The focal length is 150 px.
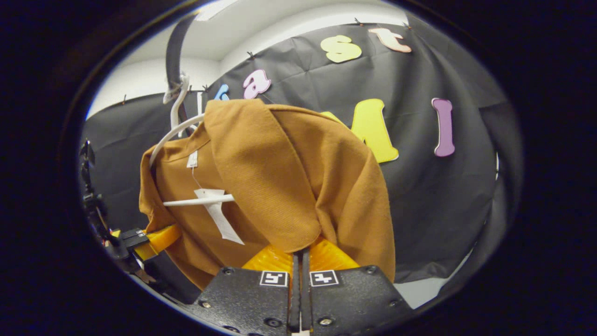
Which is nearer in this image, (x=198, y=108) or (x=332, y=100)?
(x=332, y=100)

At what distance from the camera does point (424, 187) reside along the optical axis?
0.486 metres

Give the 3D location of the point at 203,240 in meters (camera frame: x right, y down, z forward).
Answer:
(-0.136, 0.110, 0.158)

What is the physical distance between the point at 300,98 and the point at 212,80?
172.7cm

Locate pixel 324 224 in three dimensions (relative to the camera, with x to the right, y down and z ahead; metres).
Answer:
(0.021, 0.049, 0.115)

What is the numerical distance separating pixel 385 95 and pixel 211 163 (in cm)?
68.2

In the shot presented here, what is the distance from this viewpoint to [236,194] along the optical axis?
4.03 inches

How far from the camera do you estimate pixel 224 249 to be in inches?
6.05

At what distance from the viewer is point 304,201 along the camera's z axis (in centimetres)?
11.5

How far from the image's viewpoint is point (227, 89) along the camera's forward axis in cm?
83.1

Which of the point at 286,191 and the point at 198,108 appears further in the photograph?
the point at 198,108

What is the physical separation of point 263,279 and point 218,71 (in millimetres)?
2487

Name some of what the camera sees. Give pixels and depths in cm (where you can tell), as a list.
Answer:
- shirt (299, 178): 11.5 cm
- hanger (198, 200)

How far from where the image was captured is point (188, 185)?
0.476 ft

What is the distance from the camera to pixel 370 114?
0.532 m

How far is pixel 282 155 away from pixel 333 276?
0.097 meters

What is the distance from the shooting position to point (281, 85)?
27.15 inches

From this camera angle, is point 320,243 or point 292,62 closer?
point 320,243
